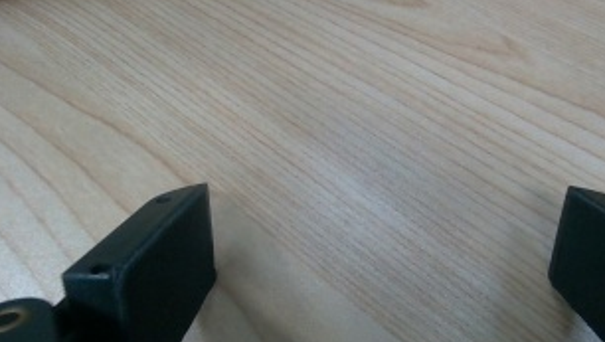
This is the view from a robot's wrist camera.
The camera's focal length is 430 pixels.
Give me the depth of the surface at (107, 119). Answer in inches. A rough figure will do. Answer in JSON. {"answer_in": 5}
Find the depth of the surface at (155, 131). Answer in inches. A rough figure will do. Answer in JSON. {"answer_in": 5}
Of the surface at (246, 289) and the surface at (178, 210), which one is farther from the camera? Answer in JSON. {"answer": "surface at (246, 289)"}
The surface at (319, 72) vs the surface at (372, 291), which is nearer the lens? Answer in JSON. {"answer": "surface at (372, 291)"}
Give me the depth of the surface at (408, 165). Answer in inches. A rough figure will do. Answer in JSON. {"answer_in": 5}
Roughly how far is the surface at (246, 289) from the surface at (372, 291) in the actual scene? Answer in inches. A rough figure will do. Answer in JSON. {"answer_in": 1}
